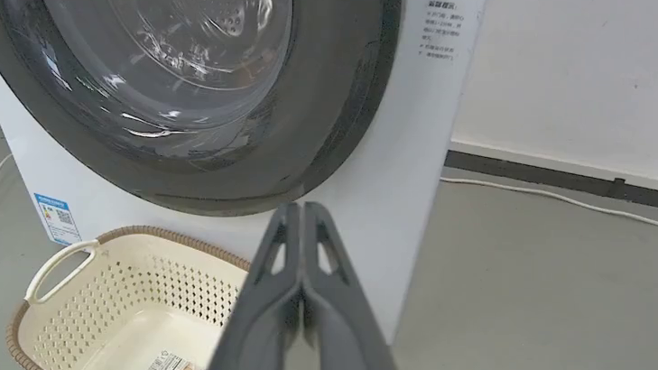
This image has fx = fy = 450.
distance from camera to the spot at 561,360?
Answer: I'd estimate 66.9 centimeters.
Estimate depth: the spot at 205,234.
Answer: Maybe 61.4 centimeters.
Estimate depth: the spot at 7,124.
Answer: About 61.5 centimeters.
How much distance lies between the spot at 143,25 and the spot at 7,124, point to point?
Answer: I get 28.6 centimeters.
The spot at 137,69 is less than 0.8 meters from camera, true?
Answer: Yes
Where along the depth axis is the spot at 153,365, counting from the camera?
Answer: 60.8 centimeters, roughly.
